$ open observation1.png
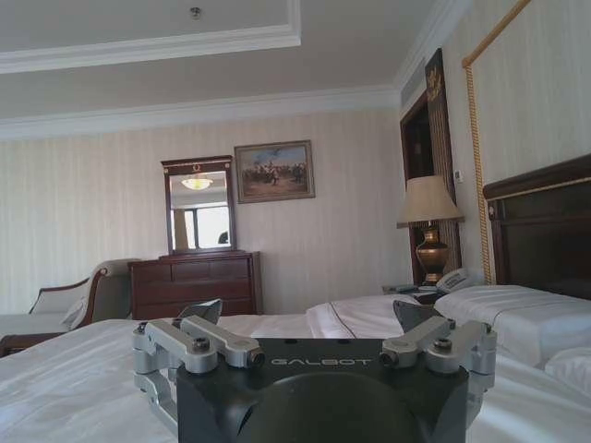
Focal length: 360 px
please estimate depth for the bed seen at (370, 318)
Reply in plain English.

Close to 1.16 m.

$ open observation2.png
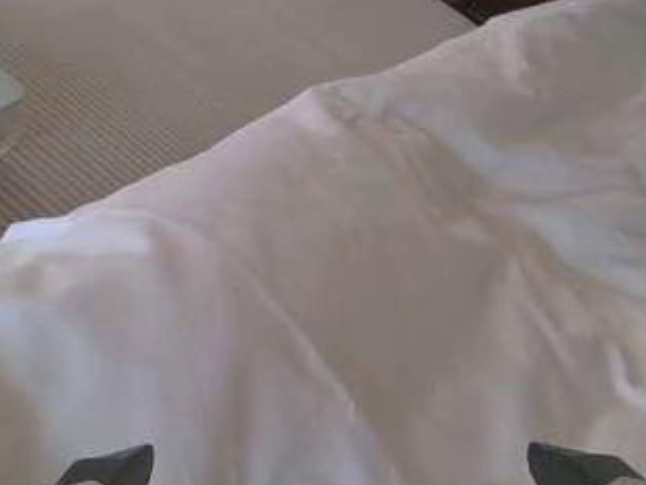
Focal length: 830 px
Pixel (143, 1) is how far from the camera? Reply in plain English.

Roughly 0.95 m from the viewpoint.

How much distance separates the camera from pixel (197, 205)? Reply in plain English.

I'd say 0.35 m.

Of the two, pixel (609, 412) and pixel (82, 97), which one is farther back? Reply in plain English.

Pixel (82, 97) is further.

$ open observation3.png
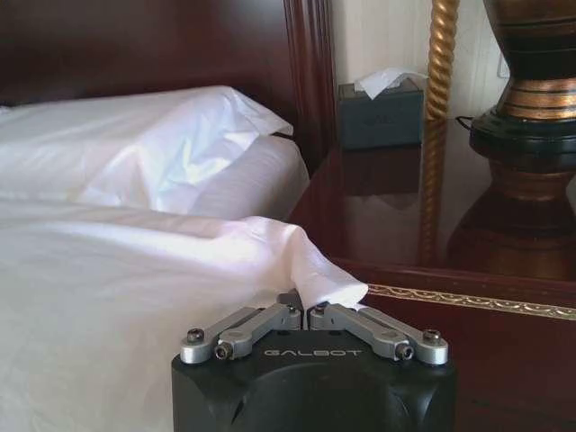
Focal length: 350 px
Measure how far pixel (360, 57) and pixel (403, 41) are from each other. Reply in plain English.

I get 0.10 m.

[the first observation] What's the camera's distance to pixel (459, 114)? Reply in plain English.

Somewhere near 2.27 m.

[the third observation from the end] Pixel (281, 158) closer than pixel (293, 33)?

No.

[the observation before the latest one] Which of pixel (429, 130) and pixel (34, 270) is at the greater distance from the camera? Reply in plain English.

Pixel (429, 130), I'd say.

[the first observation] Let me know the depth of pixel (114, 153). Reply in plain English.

I'd estimate 3.67 m.

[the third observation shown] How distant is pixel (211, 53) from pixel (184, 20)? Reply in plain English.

The distance is about 0.09 m.

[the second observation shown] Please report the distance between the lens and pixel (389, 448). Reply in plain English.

Approximately 0.33 m.

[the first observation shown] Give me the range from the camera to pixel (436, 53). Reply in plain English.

Maybe 2.51 m.

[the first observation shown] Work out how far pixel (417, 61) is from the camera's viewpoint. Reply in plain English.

Depth: 2.96 m.

